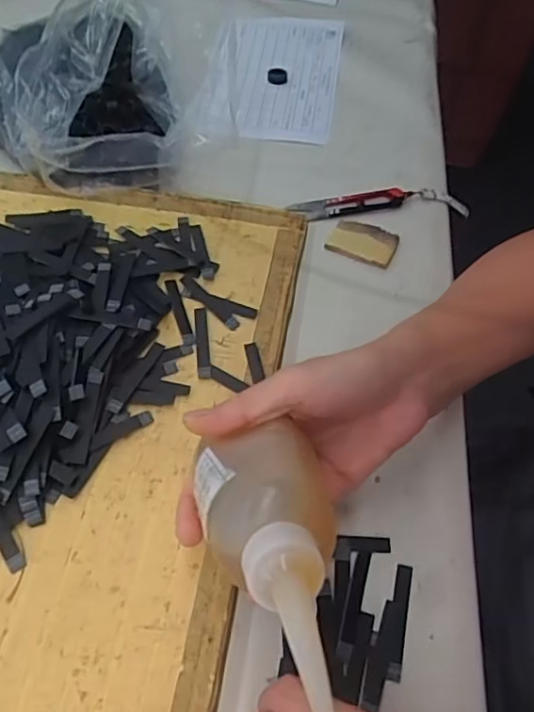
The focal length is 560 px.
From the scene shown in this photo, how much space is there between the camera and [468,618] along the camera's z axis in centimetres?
32.3

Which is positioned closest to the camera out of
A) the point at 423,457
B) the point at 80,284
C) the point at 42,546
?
the point at 42,546

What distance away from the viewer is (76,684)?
0.288 metres

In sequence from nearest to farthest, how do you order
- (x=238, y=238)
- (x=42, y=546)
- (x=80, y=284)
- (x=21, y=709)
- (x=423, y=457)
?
1. (x=21, y=709)
2. (x=42, y=546)
3. (x=423, y=457)
4. (x=80, y=284)
5. (x=238, y=238)

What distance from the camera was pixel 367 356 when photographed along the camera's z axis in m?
0.303

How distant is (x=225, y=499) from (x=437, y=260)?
12.93 inches

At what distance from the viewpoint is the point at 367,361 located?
0.984ft

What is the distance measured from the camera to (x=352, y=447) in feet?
1.043

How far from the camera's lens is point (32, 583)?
0.314m

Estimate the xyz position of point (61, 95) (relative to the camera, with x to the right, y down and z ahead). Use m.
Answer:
(-0.160, -0.202, 0.437)

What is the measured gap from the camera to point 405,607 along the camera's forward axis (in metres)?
0.322

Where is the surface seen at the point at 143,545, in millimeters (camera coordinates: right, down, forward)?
(-72, 110, 326)

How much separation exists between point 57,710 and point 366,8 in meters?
0.756

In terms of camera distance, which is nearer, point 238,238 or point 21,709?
point 21,709

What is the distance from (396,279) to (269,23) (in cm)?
40.3

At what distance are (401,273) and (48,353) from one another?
283mm

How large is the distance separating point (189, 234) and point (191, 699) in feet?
1.060

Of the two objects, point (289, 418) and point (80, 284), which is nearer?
point (289, 418)

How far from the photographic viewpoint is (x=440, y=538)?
1.124 ft

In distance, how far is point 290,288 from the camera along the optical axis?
1.432 ft

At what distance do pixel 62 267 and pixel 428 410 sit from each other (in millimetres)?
281

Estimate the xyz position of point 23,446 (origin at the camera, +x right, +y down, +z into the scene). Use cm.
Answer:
(-14.3, 5.3, 33.0)

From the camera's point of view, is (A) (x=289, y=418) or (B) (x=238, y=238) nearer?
(A) (x=289, y=418)
